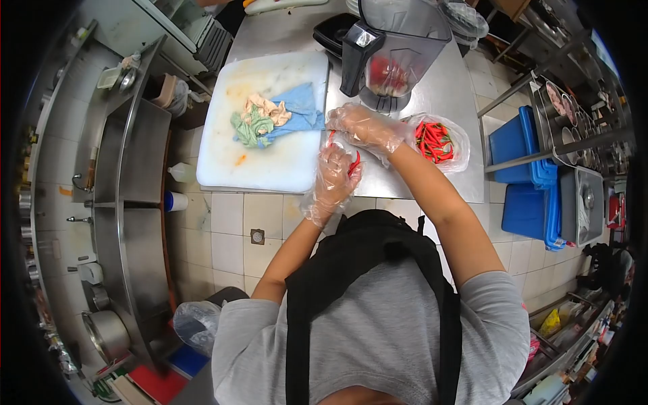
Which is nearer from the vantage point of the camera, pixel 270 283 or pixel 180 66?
pixel 270 283

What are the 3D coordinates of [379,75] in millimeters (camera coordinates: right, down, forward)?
(119, -290, 396)

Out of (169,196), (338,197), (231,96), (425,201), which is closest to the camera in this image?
(425,201)

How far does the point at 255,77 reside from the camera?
1.570 feet

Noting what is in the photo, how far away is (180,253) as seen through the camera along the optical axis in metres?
1.53

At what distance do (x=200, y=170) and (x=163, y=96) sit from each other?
1017mm

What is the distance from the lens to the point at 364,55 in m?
0.23

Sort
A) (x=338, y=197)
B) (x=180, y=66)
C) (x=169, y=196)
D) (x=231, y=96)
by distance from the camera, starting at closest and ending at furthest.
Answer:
1. (x=338, y=197)
2. (x=231, y=96)
3. (x=180, y=66)
4. (x=169, y=196)

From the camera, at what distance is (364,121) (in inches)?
15.44

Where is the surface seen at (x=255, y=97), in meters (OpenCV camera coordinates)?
(-0.182, -0.265, 0.452)

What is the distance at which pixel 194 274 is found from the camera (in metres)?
1.49

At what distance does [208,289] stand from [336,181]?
165.1cm

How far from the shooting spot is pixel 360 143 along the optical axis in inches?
16.25

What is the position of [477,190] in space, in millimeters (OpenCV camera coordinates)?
(399, -32, 446)

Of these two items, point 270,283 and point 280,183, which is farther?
point 280,183

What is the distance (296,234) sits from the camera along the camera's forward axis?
0.42 meters

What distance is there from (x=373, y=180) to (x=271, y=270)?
0.993 ft

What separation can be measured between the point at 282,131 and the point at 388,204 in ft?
3.43

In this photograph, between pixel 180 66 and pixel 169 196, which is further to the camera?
pixel 169 196

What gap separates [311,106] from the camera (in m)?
0.46

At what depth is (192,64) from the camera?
1051 millimetres

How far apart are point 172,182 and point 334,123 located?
150.1cm

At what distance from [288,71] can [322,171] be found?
1.010ft
